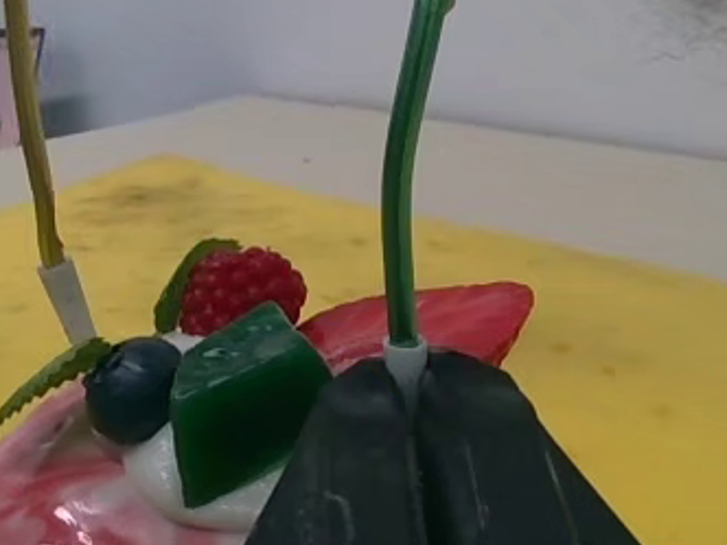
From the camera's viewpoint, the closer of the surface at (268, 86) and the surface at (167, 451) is the surface at (167, 451).
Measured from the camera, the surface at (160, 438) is 4.3 inches away.
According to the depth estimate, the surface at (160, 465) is 4.2 inches from the camera.
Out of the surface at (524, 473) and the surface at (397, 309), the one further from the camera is the surface at (397, 309).
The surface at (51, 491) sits 4.4 inches from the camera.
